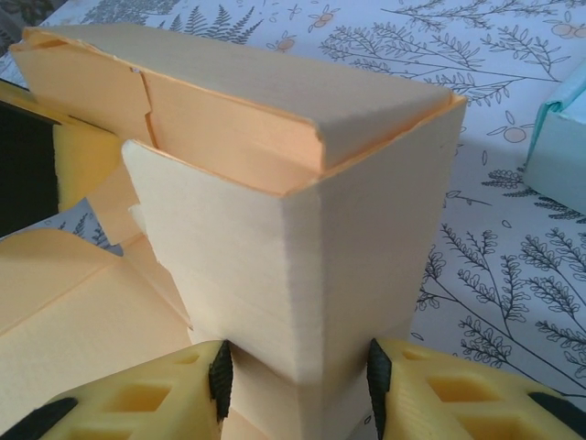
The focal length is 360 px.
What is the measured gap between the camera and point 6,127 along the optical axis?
0.12 metres

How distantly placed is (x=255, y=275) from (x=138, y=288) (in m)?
0.13

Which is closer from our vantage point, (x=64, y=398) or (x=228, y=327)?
(x=64, y=398)

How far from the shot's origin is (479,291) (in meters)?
0.14

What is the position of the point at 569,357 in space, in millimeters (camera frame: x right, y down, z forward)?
(93, 46, 119)

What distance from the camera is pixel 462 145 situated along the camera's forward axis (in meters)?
0.17

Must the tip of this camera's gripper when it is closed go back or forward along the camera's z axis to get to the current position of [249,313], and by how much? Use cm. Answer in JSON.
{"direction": "back", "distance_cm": 1.7}

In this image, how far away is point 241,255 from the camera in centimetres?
6.7

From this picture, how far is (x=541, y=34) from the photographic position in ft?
0.64

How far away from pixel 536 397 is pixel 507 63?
0.617 feet

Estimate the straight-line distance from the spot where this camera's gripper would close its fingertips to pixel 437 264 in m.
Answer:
0.08

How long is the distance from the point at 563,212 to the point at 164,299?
0.18m

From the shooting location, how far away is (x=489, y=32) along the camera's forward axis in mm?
207

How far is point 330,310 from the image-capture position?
6.9 centimetres

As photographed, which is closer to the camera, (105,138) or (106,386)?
(106,386)

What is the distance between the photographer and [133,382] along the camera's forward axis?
6.9cm

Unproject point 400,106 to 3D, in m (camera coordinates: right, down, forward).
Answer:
(0.019, -0.020, 0.064)

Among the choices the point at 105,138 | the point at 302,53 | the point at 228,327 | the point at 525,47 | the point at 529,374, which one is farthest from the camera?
the point at 302,53

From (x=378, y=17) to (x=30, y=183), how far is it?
0.761ft

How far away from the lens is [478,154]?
16.9 centimetres

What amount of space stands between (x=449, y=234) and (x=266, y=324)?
0.11 m

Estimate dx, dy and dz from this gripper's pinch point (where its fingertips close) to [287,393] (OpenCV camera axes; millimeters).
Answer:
(-3, 5, -10)

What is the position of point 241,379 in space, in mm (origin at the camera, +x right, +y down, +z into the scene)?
(-15, 45, 100)

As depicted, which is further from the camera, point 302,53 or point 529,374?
point 302,53

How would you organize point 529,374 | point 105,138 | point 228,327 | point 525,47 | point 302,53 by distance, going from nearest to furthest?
point 228,327
point 529,374
point 105,138
point 525,47
point 302,53

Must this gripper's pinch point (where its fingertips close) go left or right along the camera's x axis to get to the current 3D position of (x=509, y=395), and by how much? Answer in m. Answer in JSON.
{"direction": "right", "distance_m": 0.036}

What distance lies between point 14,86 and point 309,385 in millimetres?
167
